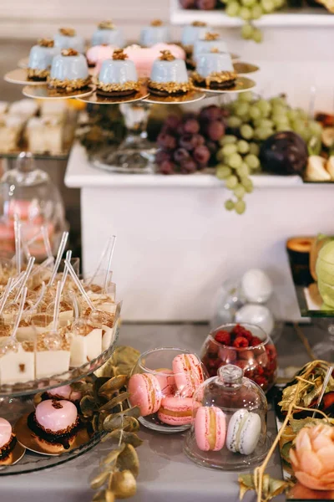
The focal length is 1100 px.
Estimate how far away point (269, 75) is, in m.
1.693
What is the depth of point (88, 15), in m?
1.893
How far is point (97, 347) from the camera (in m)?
1.329
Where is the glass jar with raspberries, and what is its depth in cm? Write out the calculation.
Pixel: (242, 352)
Edge pixels: (206, 339), (276, 366)
Apparent span = sqrt((276 - 206)^2 + (366 - 339)^2) = 75 px
Actual span ≈ 9.8 cm
Depth = focal length * actual span / apparent span = 1100 * 9.8 / 75 = 143.7 cm
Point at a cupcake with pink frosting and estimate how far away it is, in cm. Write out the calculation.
Pixel: (54, 424)
Edge pixels: (48, 399), (61, 453)
Apparent span = sqrt((61 - 48)^2 + (453 - 399)^2) = 56 px
Actual span ≈ 6.7 cm
Depth = focal length * actual span / apparent span = 1100 * 6.7 / 56 = 131.6 cm
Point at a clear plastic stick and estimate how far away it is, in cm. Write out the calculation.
Pixel: (58, 257)
Edge pixels: (50, 285), (67, 232)
Apparent span = sqrt((67 - 50)^2 + (285 - 232)^2) = 56 px
Actual span ≈ 7.1 cm
Depth = focal length * actual span / apparent span = 1100 * 7.1 / 56 = 139.5 cm
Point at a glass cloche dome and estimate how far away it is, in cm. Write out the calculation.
Pixel: (228, 422)
Edge pixels: (224, 469), (234, 366)
Apparent span = sqrt((234 - 224)^2 + (469 - 366)^2) = 103 px
Actual span ≈ 12.6 cm
Depth = focal length * actual span / apparent span = 1100 * 12.6 / 103 = 134.6 cm
